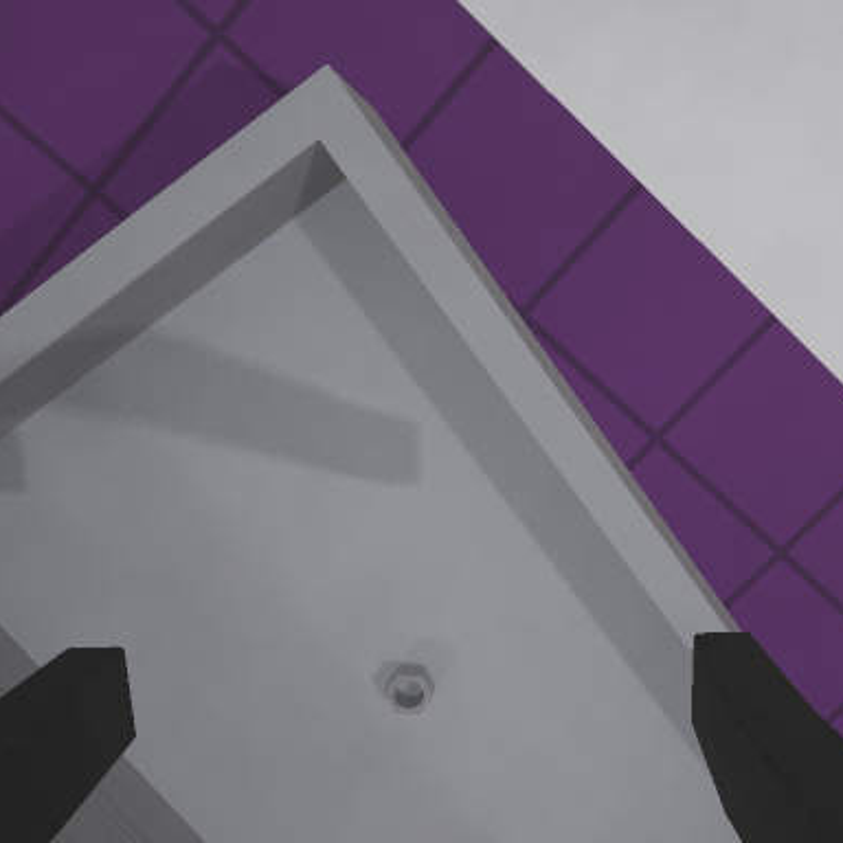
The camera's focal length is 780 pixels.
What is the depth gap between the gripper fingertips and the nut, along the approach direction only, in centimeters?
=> 6.9 centimeters.
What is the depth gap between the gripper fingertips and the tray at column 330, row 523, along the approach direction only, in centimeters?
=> 7.1 centimeters.
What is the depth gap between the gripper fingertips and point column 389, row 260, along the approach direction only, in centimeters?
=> 7.1 centimeters.
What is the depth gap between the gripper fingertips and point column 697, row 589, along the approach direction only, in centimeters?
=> 3.4 centimeters.
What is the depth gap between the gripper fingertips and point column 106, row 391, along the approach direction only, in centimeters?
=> 7.1 centimeters.
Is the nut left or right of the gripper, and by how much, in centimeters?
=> Left: 1.2 centimeters.
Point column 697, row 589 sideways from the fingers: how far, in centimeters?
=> Right: 4.5 centimeters.
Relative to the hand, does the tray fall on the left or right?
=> Left.
